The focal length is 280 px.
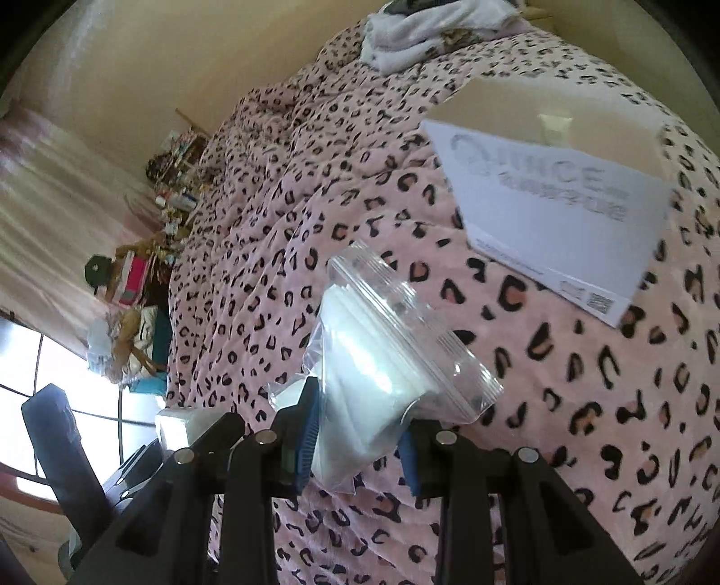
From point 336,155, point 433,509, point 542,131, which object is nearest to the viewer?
point 542,131

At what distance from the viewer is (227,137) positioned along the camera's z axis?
3.129ft

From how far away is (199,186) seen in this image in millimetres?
1405

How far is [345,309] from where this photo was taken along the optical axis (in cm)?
11.5

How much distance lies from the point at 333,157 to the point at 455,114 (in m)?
0.424

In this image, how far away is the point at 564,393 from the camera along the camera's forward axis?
206mm

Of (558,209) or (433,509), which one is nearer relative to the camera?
(558,209)

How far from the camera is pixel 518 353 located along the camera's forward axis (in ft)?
0.800

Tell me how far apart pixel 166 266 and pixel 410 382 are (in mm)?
1579

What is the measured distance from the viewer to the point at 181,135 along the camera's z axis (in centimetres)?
125.6

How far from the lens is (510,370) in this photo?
0.245 meters

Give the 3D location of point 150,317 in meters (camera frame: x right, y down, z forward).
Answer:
(-0.904, 0.028, 0.990)

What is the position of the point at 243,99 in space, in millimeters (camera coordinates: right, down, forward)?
(-449, -857, 807)

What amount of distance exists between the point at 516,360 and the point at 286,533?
0.449 meters

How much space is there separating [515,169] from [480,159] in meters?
0.030

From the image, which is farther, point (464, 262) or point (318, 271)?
point (318, 271)

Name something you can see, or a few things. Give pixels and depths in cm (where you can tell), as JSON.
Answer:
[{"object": "clear zip bag", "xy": [383, 356]}, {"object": "white box", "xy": [554, 216], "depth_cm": 14.9}, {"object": "window", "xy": [16, 362]}]

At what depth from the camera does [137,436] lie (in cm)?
106.9
